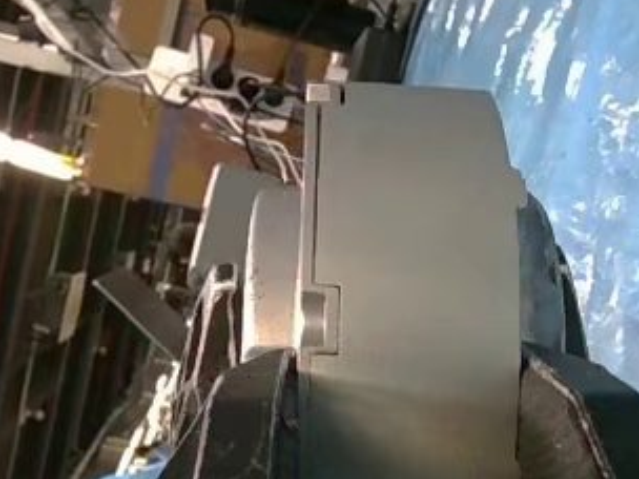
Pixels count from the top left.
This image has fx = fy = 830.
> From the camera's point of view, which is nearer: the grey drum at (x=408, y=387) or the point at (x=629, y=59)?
The grey drum at (x=408, y=387)
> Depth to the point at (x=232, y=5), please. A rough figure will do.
112 cm
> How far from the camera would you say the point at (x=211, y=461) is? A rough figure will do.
7 cm
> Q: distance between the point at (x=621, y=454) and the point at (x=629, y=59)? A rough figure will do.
30 cm
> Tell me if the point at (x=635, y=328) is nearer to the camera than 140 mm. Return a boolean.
False
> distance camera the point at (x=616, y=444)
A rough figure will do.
7 cm
